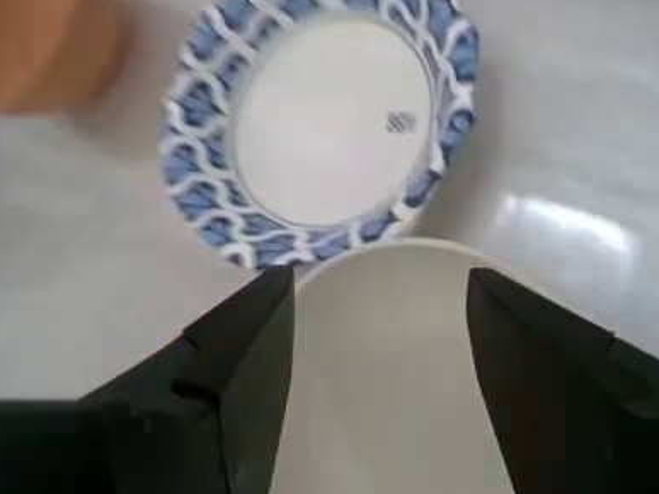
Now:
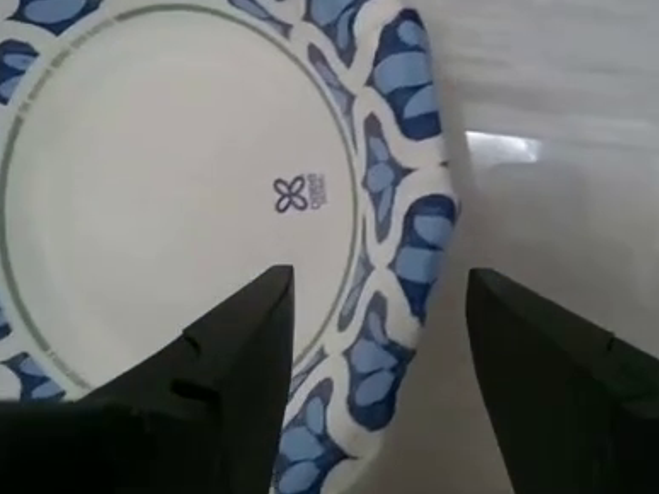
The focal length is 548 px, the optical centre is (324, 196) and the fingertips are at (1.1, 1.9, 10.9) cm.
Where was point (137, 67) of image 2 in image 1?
[332, 47]
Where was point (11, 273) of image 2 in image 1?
[233, 142]
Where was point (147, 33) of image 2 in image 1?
[342, 29]
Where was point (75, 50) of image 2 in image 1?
[302, 32]
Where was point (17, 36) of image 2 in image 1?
[276, 18]
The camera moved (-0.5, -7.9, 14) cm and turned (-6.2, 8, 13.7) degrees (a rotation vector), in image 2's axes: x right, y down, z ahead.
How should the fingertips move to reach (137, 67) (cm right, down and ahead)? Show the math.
Same point in image 1: (332, 47)
Lens distortion: small
With the camera's turn undone = (332, 47) rotated by (6.2, -8, -13.7) degrees = (210, -9)
Shift in y = -9 − 67 = -76 px
Pixels from centre = -9 − 196 = -205 px
Depth = (focal length × move down − pixels from centre × move ahead) ÷ shift = (548 × (-7.9) − (-205) × 14) ÷ (-76) = (-4329.2 − (-2870)) ÷ (-76) = -1459.2 ÷ (-76) = 19.2 cm
Right of the camera = (x − centre x) × depth ÷ focal length = (137 − 324) × 19.2 ÷ 548 = -6.6 cm
Down from the camera = (y − centre y) × depth ÷ focal length = (67 − 196) × 19.2 ÷ 548 = -4.5 cm
From the fingertips = (right, down, depth) − fingertips = (-6.6, -4.5, 19.2) − (1.1, 1.9, 10.9) = (-7.7, -6.4, 8.3) cm
Is that point where the fingertips would close? no
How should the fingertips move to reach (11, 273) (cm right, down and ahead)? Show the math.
Same point in image 1: (233, 142)
Lens distortion: small
With the camera's turn undone = (233, 142) rotated by (6.2, -8, -13.7) degrees = (132, 113)
Shift in y = 113 − 273 = -160 px
Pixels from centre = 113 − 196 = -83 px
Depth = (focal length × move down − pixels from centre × move ahead) ÷ shift = (548 × (-7.9) − (-83) × 14) ÷ (-160) = (-4329.2 − (-1162)) ÷ (-160) = -3167.2 ÷ (-160) = 19.8 cm
Right of the camera = (x − centre x) × depth ÷ focal length = (11 − 324) × 19.8 ÷ 548 = -11.3 cm
Down from the camera = (y − centre y) × depth ÷ focal length = (273 − 196) × 19.8 ÷ 548 = 2.8 cm
From the fingertips = (right, down, depth) − fingertips = (-11.3, 2.8, 19.8) − (1.1, 1.9, 10.9) = (-12.4, 0.9, 8.9) cm
Is that point where the fingertips would close? no
